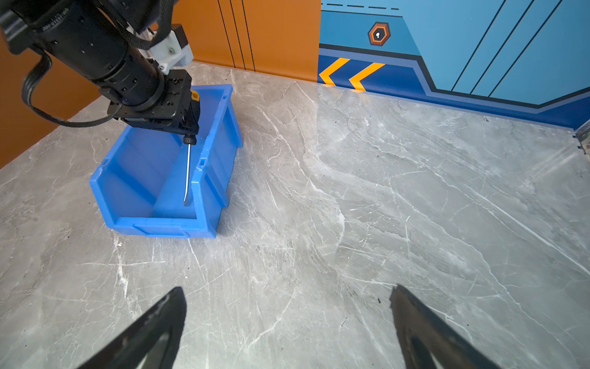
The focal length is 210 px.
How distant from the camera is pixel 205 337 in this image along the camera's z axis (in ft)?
0.873

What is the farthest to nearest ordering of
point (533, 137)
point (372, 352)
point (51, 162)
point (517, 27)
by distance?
point (51, 162) → point (533, 137) → point (517, 27) → point (372, 352)

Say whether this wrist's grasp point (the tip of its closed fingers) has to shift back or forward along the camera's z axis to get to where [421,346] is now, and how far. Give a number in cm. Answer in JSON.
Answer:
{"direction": "back", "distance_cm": 1.7}

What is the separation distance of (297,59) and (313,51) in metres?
0.052

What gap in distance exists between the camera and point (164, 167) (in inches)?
15.92

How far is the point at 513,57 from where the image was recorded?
397 mm

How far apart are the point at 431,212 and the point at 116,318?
0.490 m

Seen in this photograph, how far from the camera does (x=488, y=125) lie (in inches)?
17.00

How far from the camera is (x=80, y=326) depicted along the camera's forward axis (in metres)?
0.282

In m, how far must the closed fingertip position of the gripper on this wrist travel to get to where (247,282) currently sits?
0.230

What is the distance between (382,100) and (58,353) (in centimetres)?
69.2

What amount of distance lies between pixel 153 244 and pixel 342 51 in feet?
1.825

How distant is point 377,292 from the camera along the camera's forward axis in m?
0.280

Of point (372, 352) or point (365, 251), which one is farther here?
point (365, 251)

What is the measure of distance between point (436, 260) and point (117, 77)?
445 millimetres

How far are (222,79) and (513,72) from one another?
2.193 ft

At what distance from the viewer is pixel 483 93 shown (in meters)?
0.458

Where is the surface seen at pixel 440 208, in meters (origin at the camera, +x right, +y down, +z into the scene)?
(0.249, 0.046, 0.340)

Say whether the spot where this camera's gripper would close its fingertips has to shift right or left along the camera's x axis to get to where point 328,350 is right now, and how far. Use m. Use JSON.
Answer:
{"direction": "right", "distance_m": 0.050}

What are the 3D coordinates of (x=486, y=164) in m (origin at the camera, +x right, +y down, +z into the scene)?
(0.364, -0.023, 0.380)

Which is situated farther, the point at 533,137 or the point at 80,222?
the point at 533,137

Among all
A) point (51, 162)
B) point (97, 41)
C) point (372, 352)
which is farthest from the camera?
point (51, 162)

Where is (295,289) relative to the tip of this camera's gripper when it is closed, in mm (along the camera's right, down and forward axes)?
(10, 95, 195)

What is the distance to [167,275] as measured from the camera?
31.1cm

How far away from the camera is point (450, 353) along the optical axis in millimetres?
61

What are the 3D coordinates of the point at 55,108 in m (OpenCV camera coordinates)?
(-0.634, -0.177, 0.561)

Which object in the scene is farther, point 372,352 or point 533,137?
point 533,137
